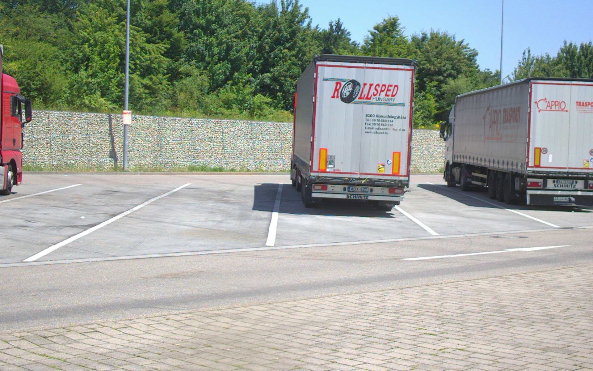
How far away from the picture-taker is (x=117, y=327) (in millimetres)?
8435

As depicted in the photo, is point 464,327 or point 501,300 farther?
point 501,300

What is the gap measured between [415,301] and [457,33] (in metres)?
66.1

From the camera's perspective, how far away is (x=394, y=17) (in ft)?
229

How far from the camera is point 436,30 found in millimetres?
73280

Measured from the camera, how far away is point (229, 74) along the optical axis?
186ft

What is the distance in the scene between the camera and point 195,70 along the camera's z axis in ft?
179

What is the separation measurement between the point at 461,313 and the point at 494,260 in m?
6.90

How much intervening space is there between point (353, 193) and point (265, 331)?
2126 cm

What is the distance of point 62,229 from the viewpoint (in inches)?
804

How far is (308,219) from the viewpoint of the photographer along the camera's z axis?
25.0 meters

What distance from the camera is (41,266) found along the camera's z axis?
592 inches

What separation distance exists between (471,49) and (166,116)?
97.6 feet

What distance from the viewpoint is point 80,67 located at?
51.9m

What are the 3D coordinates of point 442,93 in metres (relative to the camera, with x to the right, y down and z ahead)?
(9.73, -5.80, 69.76)

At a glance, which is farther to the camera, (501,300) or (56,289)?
(56,289)

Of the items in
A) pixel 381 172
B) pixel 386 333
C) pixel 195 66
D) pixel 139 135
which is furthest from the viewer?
pixel 195 66

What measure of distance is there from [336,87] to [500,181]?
1305 cm

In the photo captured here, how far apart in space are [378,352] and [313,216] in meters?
18.2

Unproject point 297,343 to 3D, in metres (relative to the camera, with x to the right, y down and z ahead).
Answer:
(0.02, 1.22, 8.05)

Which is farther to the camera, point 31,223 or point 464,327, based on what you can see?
point 31,223

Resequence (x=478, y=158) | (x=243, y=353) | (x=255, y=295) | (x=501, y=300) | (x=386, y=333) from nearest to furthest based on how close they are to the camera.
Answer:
(x=243, y=353)
(x=386, y=333)
(x=501, y=300)
(x=255, y=295)
(x=478, y=158)

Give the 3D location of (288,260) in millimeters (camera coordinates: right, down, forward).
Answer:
(-85, 1200, 16313)
